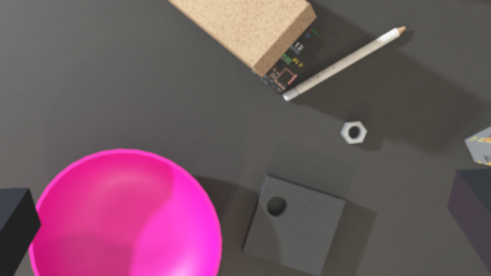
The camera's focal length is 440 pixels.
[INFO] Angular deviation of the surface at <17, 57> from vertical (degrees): 90 deg
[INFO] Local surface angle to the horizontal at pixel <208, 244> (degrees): 51 deg
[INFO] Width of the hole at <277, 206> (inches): 0.8 inches
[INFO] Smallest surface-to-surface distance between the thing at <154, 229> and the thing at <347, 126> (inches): 5.4 inches
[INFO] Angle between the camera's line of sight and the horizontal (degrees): 86 deg
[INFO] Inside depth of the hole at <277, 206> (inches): 0.7 inches
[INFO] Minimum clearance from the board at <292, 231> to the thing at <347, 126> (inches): 2.0 inches
